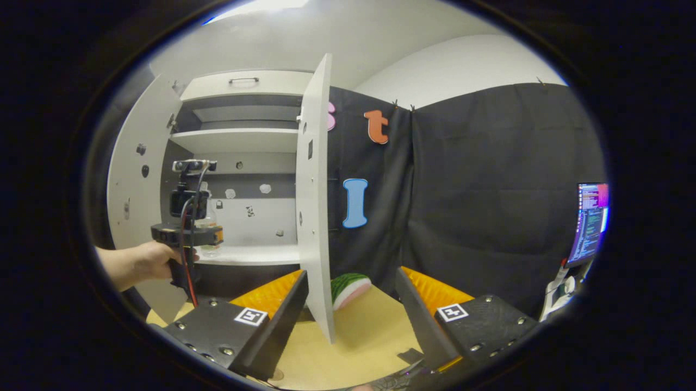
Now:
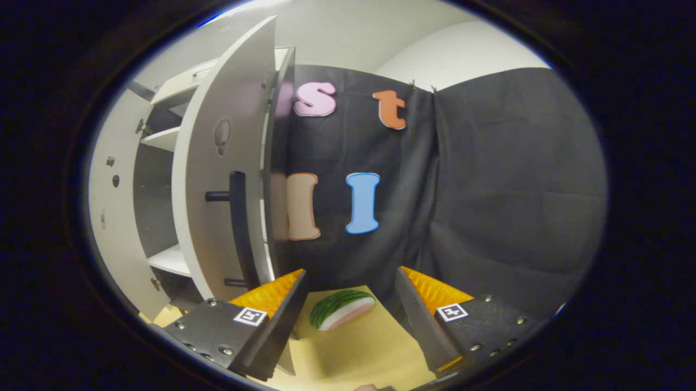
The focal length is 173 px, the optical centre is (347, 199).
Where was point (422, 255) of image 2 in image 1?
[403, 246]
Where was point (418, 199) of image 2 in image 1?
[397, 200]
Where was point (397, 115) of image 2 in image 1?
[382, 132]
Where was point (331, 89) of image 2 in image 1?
[332, 108]
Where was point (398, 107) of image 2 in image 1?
[382, 125]
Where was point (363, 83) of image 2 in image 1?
[357, 103]
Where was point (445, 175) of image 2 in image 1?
[419, 180]
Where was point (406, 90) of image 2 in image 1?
[390, 110]
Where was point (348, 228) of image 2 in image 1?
[344, 223]
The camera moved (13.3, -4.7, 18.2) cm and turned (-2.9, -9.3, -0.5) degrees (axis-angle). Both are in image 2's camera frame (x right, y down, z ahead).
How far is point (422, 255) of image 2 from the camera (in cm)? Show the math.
Same point in image 1: (403, 246)
Lens distortion: too large to triangulate
Depth: about 93.6 cm
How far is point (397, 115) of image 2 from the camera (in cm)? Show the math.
Same point in image 1: (382, 132)
Lens distortion: too large to triangulate
Depth: about 81.7 cm
